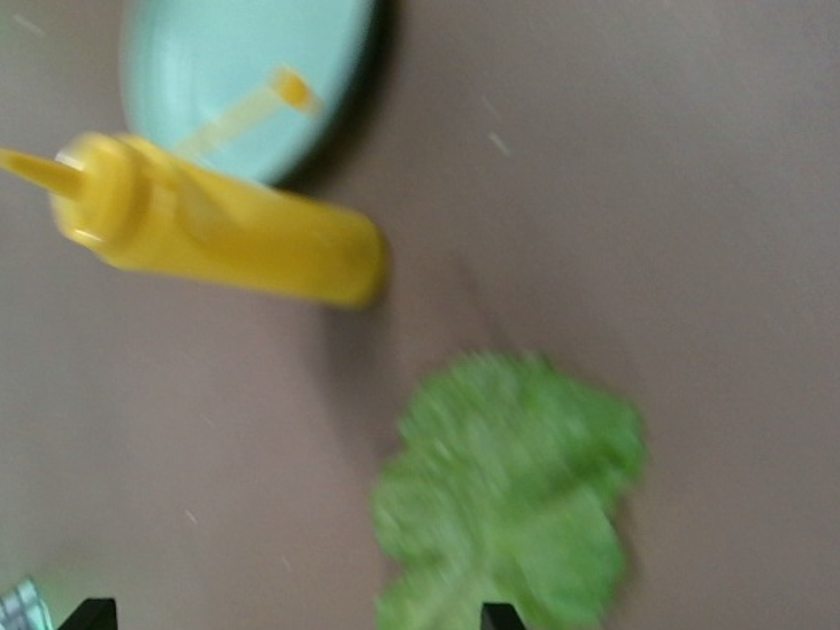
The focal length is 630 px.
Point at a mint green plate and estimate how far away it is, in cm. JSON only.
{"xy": [197, 55], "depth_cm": 39.4}
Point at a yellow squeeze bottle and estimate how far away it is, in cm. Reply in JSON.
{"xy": [139, 205], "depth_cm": 20.7}
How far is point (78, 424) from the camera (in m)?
0.508
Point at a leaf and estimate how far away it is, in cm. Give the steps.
Location: (494, 503)
Opposite edges: (372, 497), (618, 543)
Size in the image = √((618 - 372)² + (543 - 497)²) = 250 px
Real size ≈ 10.7 cm
Distance = focal length × real size / size in the image = 630 × 10.7 / 250 = 27.0 cm
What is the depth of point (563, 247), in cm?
25.7
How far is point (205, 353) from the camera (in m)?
0.403
